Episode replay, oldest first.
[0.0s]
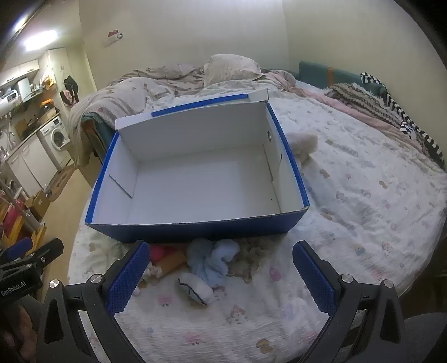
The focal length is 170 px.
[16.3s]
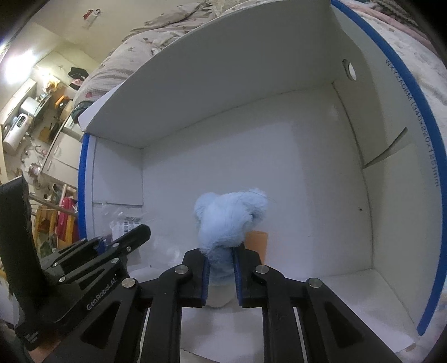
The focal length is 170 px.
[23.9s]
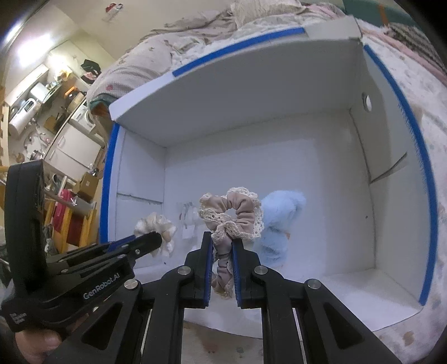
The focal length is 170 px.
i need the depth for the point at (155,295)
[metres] 0.064 meters
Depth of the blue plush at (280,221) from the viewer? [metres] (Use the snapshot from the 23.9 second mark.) 0.128 meters
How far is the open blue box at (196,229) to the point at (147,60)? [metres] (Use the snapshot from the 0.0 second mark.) 1.814 meters
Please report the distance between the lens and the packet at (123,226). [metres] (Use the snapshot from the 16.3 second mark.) 0.162 meters
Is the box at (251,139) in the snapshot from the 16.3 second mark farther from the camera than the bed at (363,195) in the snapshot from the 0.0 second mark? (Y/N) N
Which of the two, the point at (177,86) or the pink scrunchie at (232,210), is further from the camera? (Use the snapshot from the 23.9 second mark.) The point at (177,86)
